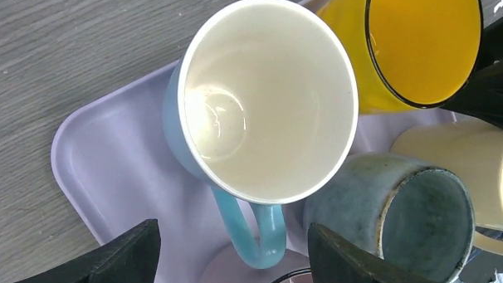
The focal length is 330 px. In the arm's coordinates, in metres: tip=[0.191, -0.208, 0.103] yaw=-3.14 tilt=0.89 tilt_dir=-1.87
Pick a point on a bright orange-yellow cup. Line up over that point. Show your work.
Bright orange-yellow cup: at (412, 41)
Spot straight below the gripper: (191, 208)
Gap right in the picture ≈ 0.134 m
Gap up in the picture ≈ 0.113 m
Picture right, in the arm's axes = (cos(yaw), sin(yaw)) = (cos(-3.14), sin(-3.14)) = (-1.000, -0.002)
Picture up, in the arm's axes = (-sin(yaw), cos(yaw)) = (0.002, -1.000)
Move = gap right × picture right + gap up × picture up = 0.134 × (-1.000, -0.002) + 0.113 × (0.002, -1.000) = (-0.134, -0.113) m
New position = tip + move = (0.191, -0.208) + (-0.134, -0.113) = (0.057, -0.321) m
Distance to move = √((-0.134)² + (-0.113)²) = 0.175 m
Already lined up (within 0.02 m)? 0.175 ≥ 0.02, so no
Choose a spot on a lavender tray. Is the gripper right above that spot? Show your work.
Lavender tray: at (116, 170)
Spot straight below the gripper: (191, 208)
Gap right in the picture ≈ -0.050 m
Gap up in the picture ≈ 0.026 m
Picture right, in the arm's axes = (cos(yaw), sin(yaw)) = (cos(-3.14), sin(-3.14)) = (-1.000, -0.002)
Picture up, in the arm's axes = (-sin(yaw), cos(yaw)) = (0.002, -1.000)
Move = gap right × picture right + gap up × picture up = -0.050 × (-1.000, -0.002) + 0.026 × (0.002, -1.000) = (0.050, -0.026) m
New position = tip + move = (0.191, -0.208) + (0.050, -0.026) = (0.241, -0.234) m
Distance to move = √(0.050² + (-0.026)²) = 0.056 m
Lined up (within 0.02 m)? 0.056 ≥ 0.02, so no
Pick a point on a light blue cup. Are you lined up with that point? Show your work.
Light blue cup: at (260, 104)
Spot straight below the gripper: (191, 208)
Gap right in the picture ≈ 0.035 m
Gap up in the picture ≈ 0.068 m
Picture right, in the arm's axes = (cos(yaw), sin(yaw)) = (cos(-3.14), sin(-3.14)) = (-1.000, -0.002)
Picture up, in the arm's axes = (-sin(yaw), cos(yaw)) = (0.002, -1.000)
Move = gap right × picture right + gap up × picture up = 0.035 × (-1.000, -0.002) + 0.068 × (0.002, -1.000) = (-0.035, -0.068) m
New position = tip + move = (0.191, -0.208) + (-0.035, -0.068) = (0.156, -0.276) m
Distance to move = √((-0.035)² + (-0.068)²) = 0.076 m
Lined up (within 0.02 m)? 0.076 ≥ 0.02, so no
